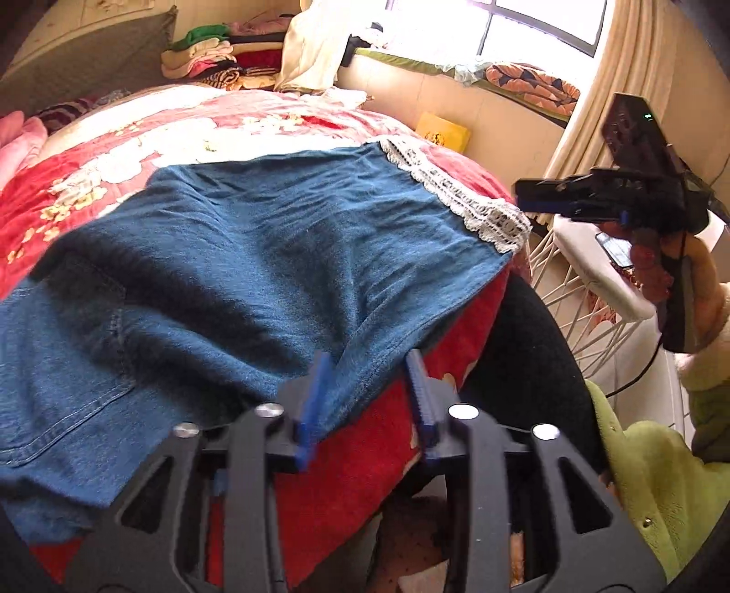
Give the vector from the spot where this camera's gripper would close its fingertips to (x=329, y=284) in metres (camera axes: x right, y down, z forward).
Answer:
(-0.019, -0.038, 0.020)

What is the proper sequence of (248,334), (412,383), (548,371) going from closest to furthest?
1. (412,383)
2. (248,334)
3. (548,371)

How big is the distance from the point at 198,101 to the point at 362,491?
0.81m

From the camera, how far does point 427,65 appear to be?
123.3cm

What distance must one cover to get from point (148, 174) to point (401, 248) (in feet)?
0.90

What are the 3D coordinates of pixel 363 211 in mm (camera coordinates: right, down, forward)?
(-1, -57, 195)

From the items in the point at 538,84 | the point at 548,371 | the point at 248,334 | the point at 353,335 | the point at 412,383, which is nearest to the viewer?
the point at 412,383

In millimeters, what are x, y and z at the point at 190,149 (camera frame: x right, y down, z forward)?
(-218, -177, 269)

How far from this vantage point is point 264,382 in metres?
0.10

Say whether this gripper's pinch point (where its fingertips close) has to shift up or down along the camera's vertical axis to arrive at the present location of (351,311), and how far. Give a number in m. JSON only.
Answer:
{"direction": "up", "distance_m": 0.024}

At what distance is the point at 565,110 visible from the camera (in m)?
0.93

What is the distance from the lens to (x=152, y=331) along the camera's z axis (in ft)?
0.31

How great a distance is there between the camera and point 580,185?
0.472ft

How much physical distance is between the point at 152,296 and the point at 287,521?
121 millimetres

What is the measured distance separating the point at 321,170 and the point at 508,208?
0.19 metres

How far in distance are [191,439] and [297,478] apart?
2.50 inches

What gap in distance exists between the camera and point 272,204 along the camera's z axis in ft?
0.60

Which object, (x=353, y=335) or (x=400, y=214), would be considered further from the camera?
(x=400, y=214)

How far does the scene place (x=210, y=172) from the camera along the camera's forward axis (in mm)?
178

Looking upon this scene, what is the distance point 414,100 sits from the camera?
140.9 cm

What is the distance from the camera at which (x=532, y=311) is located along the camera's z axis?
0.25 metres

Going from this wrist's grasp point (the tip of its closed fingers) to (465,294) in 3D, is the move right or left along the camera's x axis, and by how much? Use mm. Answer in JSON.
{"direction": "right", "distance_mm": 64}

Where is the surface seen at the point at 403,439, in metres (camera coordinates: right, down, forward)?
(0.022, 0.085, 0.144)

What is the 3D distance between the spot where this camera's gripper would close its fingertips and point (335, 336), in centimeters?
2.0

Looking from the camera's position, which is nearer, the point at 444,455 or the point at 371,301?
the point at 444,455

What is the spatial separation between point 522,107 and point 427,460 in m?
1.65

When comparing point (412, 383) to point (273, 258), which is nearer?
point (412, 383)
